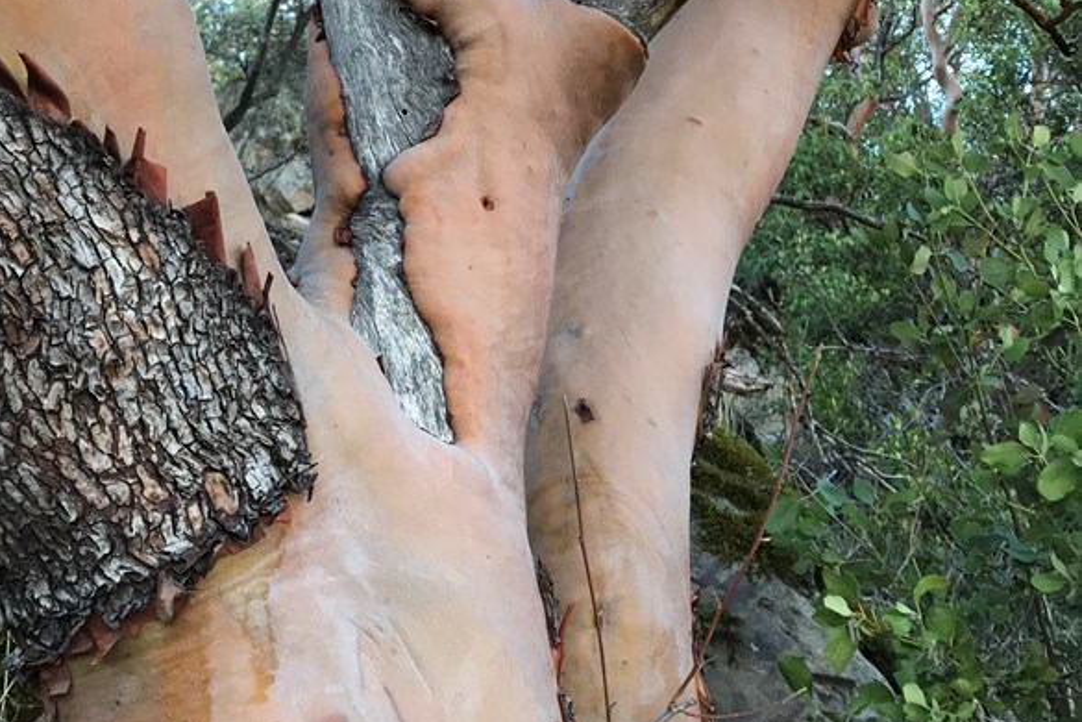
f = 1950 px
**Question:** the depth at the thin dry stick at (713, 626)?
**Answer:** Close to 138.2 cm.

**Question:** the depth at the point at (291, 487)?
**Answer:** Close to 114.9 cm.

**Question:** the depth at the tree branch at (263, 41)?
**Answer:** Close to 313.7 cm.

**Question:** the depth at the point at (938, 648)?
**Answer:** Close to 171.4 cm.

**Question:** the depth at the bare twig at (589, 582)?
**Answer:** Close to 145.7 cm.

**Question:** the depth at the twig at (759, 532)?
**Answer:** Close to 148.3 cm.

